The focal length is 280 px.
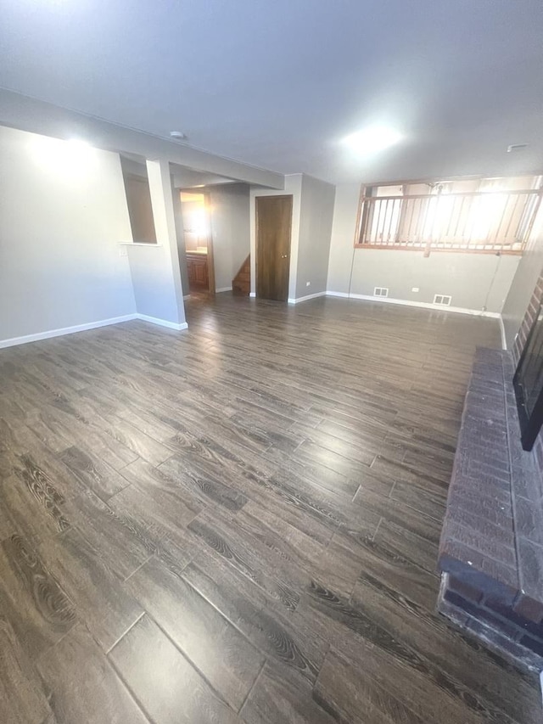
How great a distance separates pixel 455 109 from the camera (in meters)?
2.44

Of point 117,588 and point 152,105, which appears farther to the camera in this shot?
point 152,105

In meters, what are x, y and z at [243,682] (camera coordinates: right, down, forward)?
(-0.09, 1.06, 0.93)

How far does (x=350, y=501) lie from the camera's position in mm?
1604

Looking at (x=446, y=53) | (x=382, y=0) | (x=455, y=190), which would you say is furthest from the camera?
(x=455, y=190)

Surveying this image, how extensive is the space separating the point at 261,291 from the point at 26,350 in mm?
4427

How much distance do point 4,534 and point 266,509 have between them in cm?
129

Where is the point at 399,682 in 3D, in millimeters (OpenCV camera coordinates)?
(422, 1060, 937)

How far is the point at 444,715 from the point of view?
34.2 inches

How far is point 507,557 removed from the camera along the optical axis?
103 centimetres

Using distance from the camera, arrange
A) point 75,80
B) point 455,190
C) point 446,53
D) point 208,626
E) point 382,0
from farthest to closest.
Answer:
point 455,190
point 75,80
point 446,53
point 382,0
point 208,626

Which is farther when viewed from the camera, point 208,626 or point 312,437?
point 312,437

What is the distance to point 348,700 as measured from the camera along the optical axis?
2.96 feet

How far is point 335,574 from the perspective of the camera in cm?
125

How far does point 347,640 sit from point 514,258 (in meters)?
6.35

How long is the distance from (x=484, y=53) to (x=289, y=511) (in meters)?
2.93

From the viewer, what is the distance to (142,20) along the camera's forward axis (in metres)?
1.52

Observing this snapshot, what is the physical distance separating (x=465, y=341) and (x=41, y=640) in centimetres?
502

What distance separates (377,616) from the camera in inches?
43.6

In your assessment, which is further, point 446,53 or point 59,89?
point 59,89

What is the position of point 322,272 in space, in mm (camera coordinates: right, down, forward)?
(1228, -2132, 6781)

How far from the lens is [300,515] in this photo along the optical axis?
1.51 metres

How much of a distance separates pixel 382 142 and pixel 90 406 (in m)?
4.15
